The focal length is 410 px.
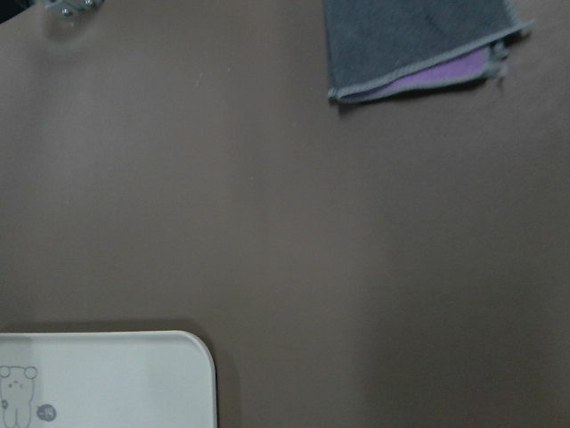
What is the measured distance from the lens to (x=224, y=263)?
361mm

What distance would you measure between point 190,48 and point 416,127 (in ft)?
0.784

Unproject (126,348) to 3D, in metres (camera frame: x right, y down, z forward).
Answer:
(-0.150, 0.127, 0.385)

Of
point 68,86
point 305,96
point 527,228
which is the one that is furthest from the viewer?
point 68,86

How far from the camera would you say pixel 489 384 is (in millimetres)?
271

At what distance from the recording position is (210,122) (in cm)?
38.8

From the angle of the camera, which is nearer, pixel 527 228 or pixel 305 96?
pixel 527 228

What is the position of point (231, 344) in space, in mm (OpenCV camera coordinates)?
(-46, 111, 348)

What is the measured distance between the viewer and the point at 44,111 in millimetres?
483

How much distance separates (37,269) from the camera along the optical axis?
0.450 m

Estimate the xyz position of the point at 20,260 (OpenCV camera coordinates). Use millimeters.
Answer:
(-299, 54, 463)

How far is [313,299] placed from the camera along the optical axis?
1.068 feet

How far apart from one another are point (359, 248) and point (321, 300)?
51 mm

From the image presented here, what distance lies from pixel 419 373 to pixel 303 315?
0.094 meters

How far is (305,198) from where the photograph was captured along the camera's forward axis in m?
0.340

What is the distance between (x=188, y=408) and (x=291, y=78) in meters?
0.298

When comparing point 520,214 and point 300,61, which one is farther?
point 300,61

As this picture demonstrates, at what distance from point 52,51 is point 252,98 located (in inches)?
11.41

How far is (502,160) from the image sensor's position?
288 millimetres

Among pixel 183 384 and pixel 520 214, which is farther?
pixel 183 384

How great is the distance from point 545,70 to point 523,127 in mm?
43

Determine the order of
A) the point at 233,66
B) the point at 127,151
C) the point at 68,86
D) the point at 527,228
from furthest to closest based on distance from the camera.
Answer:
1. the point at 68,86
2. the point at 127,151
3. the point at 233,66
4. the point at 527,228

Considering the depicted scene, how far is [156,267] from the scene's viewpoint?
38.9cm
